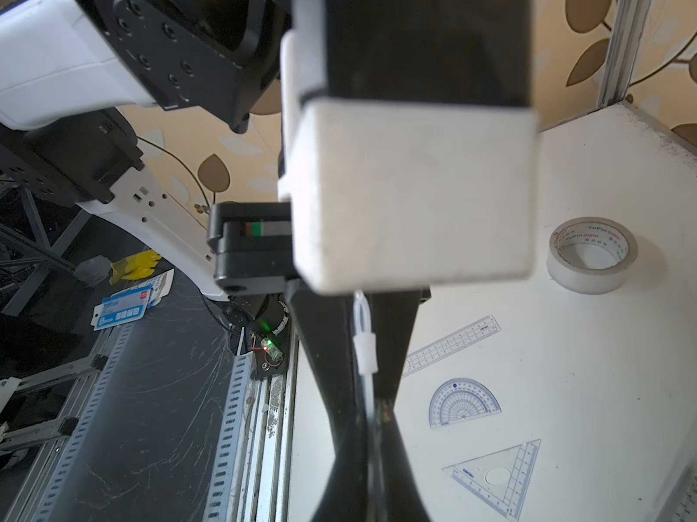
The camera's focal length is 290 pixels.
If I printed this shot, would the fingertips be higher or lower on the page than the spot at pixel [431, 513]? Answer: higher
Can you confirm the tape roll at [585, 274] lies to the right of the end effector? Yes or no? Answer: yes
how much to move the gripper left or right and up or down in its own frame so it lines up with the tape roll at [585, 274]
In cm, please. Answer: right 28.2 centimeters, then down 10.2 centimeters
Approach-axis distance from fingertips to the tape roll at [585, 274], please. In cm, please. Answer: 26.8 centimeters
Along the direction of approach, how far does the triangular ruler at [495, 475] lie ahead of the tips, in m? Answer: 0.127 meters
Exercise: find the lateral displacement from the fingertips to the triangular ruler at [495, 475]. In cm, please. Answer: right 14.3 centimeters
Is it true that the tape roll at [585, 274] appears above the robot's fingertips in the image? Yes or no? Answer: yes
